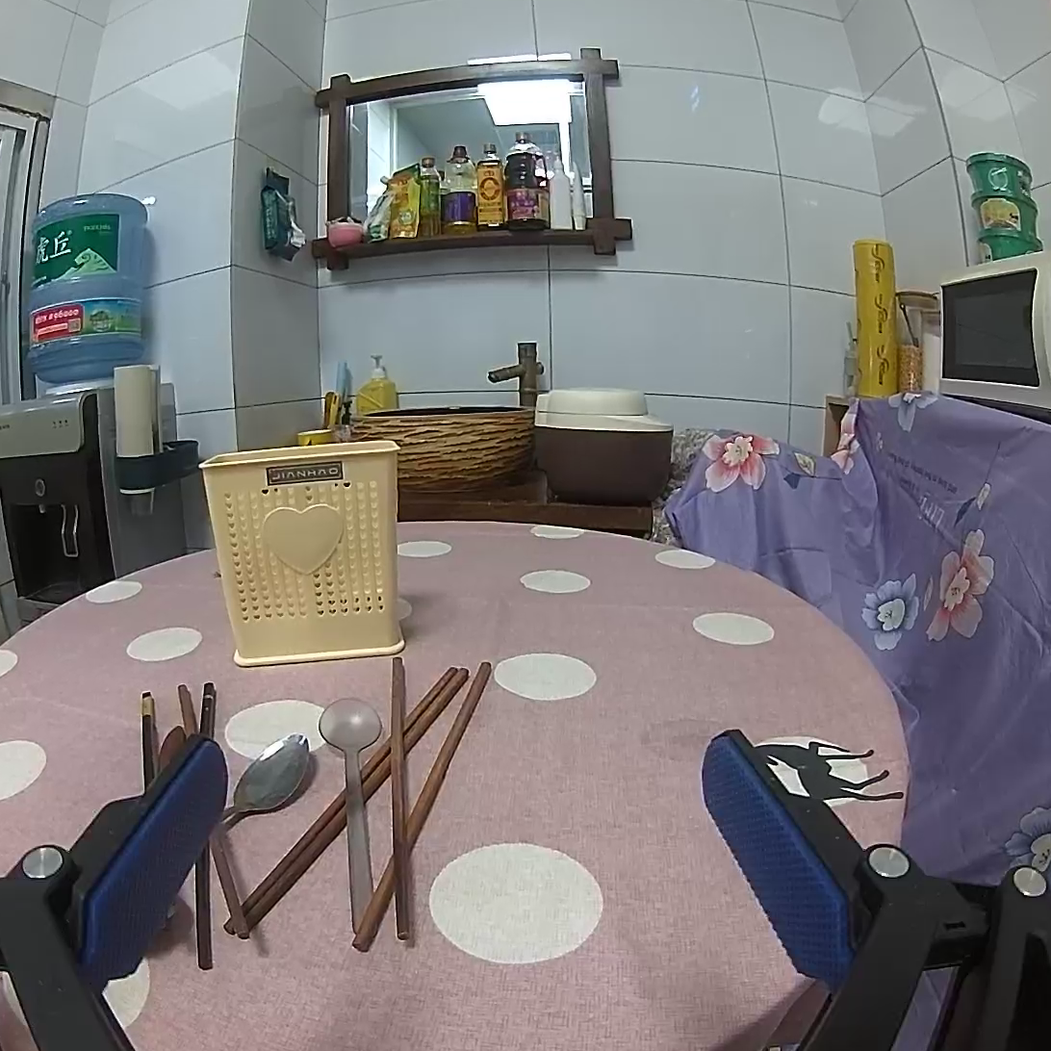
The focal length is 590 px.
The beige perforated utensil holder at [304, 523] less wide than 9 centimeters? Answer: no
Order the wicker basket at [448, 448] and the beige perforated utensil holder at [304, 523] by distance to the camera: which is closest? Answer: the beige perforated utensil holder
Which one is more distant from the lens: the metal spoon at [352, 722] or the plain brown wooden chopstick at [480, 683]? Answer: the plain brown wooden chopstick
